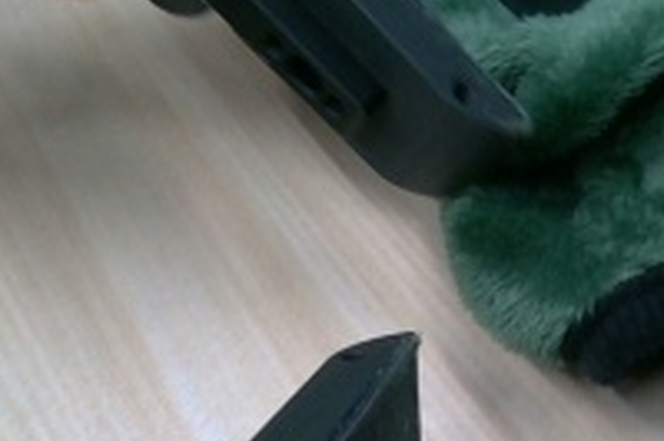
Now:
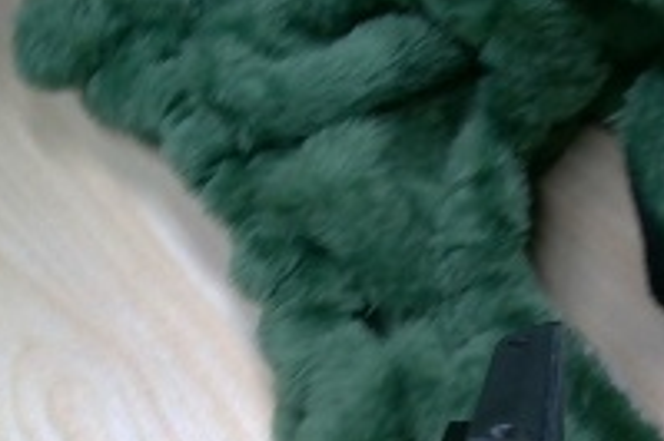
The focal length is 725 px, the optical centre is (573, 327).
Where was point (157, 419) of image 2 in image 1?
out of view
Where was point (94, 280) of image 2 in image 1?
out of view
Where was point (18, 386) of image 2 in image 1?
out of view
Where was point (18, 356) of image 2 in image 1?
out of view
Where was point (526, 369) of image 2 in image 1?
on the gripper
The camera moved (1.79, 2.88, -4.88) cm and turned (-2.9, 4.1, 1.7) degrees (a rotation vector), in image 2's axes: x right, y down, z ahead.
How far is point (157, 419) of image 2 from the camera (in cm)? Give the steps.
Match in image 1: out of view, so can't triangulate
Depth by eye ≈ 15.1 cm
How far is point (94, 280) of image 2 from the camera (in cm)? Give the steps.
Match in image 1: out of view, so can't triangulate
Depth by eye ≈ 17.0 cm
